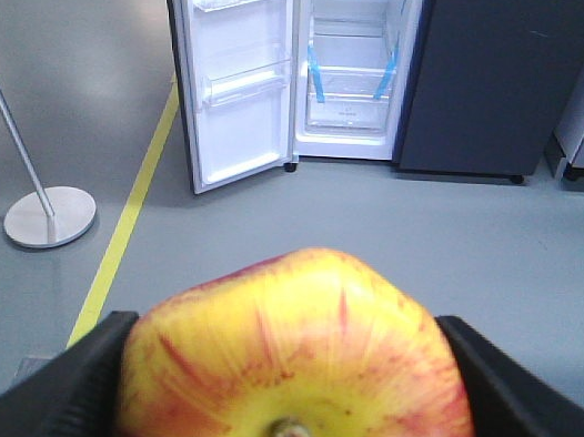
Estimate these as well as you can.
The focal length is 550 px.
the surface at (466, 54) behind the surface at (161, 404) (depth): 1.54m
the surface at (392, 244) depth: 1.71m
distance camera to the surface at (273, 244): 1.69m
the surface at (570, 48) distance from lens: 1.61m
